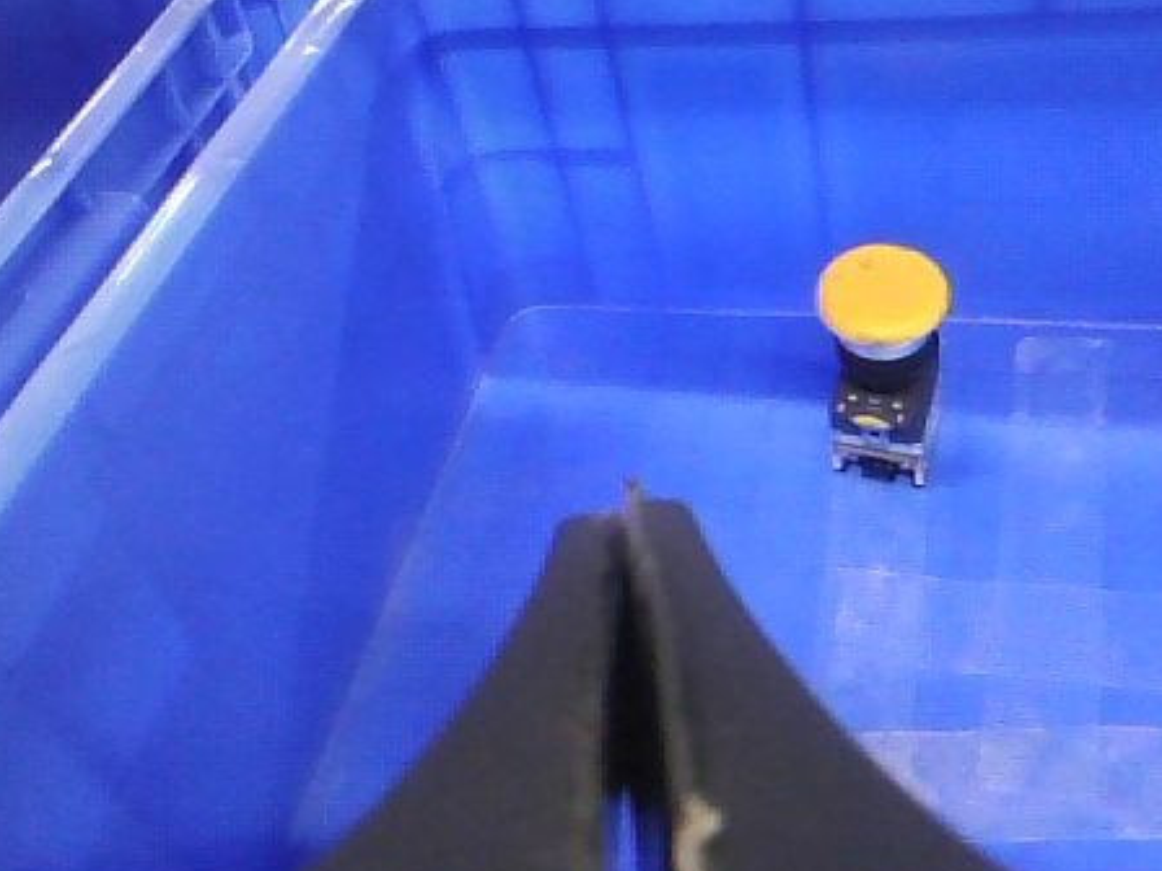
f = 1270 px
Q1. I'm curious, is the orange-yellow domed button narrower than 70 millimetres?
A1. yes

Q2. In comparison with the orange-yellow domed button, is the deep blue ribbed plastic crate @ (x=491, y=257) positioned left or right in the photo?
A2. left

